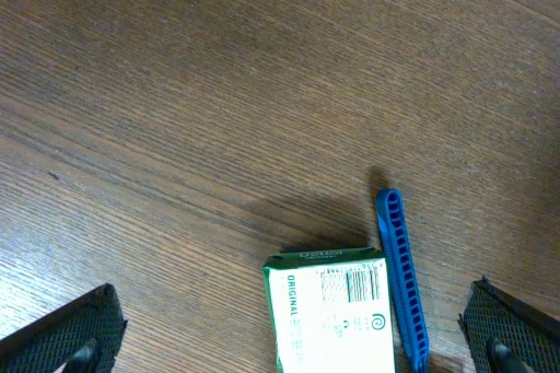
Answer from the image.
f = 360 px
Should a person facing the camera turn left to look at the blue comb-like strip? yes
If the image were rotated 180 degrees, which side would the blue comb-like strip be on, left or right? left
